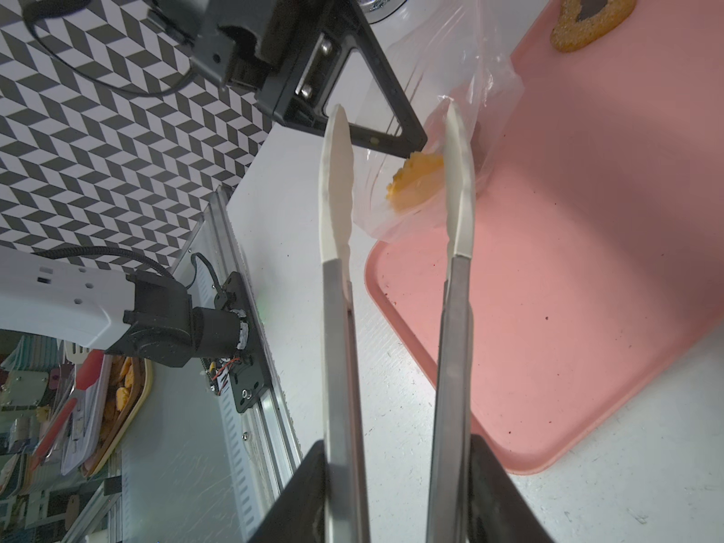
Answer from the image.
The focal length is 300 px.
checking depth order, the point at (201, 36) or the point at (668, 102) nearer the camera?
The point at (201, 36).
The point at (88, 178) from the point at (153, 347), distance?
Approx. 35.0 cm.
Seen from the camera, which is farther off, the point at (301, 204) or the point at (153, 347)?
The point at (301, 204).
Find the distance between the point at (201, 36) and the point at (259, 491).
Approx. 39.0 cm.
